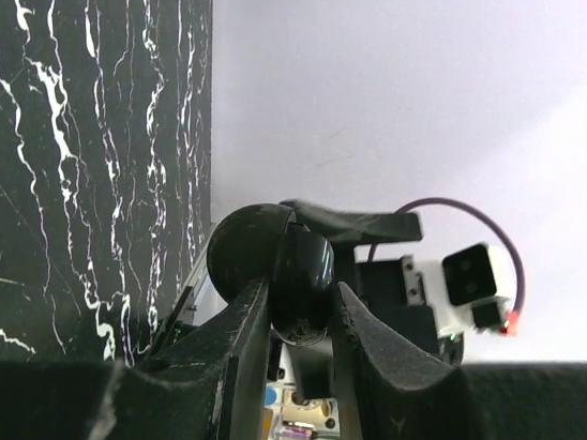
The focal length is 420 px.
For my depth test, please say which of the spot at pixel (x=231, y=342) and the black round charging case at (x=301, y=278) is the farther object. the black round charging case at (x=301, y=278)
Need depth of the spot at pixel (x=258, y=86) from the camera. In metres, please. ~0.673 metres
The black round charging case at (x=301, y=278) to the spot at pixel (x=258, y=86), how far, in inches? ~23.3 inches
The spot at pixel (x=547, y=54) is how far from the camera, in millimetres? ~614 millimetres
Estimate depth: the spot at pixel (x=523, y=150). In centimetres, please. ~68.0 centimetres
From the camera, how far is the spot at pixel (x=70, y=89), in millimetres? ~282 millimetres
